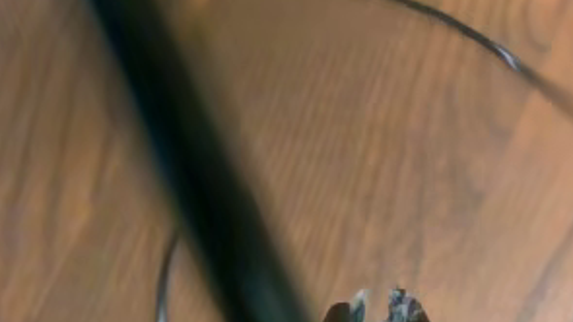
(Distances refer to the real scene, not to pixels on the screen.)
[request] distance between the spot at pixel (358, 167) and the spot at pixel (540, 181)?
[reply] Straight line: 9 cm.
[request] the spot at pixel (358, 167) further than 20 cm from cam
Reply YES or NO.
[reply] YES
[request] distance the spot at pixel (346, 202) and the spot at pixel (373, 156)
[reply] approx 3 cm
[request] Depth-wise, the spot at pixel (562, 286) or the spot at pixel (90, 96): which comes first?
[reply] Should be the spot at pixel (562, 286).
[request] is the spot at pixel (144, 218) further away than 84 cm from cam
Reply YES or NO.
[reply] NO
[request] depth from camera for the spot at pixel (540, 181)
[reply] 31 cm.
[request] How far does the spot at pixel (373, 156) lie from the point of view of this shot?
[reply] Depth: 33 cm.
